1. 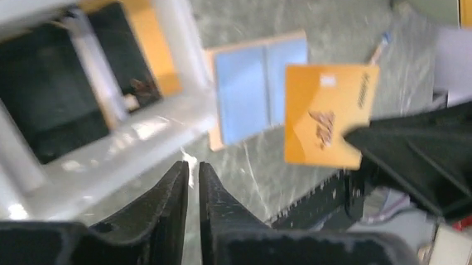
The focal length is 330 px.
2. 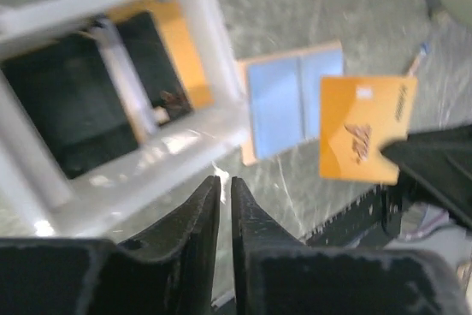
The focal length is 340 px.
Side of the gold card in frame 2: right.
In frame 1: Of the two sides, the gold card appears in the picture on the right.
